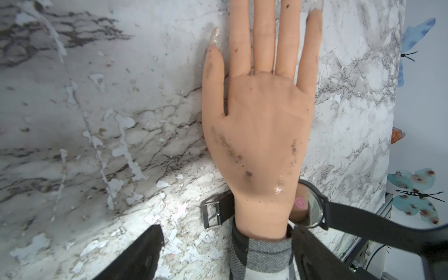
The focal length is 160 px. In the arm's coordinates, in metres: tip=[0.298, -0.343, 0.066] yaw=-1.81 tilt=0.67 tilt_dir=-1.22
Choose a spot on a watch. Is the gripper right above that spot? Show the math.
Watch: at (313, 208)
Spot straight below the gripper: (193, 198)
Gap right in the image: about 0.110 m
Gap up in the image: about -0.021 m
Image right, in the arm's axes = (cos(yaw), sin(yaw)) = (cos(-1.81), sin(-1.81)) = (-0.237, -0.972)
Image up, in the arm's axes = (-sin(yaw), cos(yaw)) = (0.972, -0.237)
Move = gap right * image right + gap up * image up = 0.110 * (-0.237, -0.972) + (-0.021) * (0.972, -0.237) = (-0.046, -0.102) m
Target = tip + move = (0.298, -0.343) + (-0.046, -0.102) = (0.252, -0.445) m
Distance to move = sqrt((-0.046)^2 + (-0.102)^2) = 0.112 m
Lined up (within 0.02 m)? 0.112 >= 0.02, so no
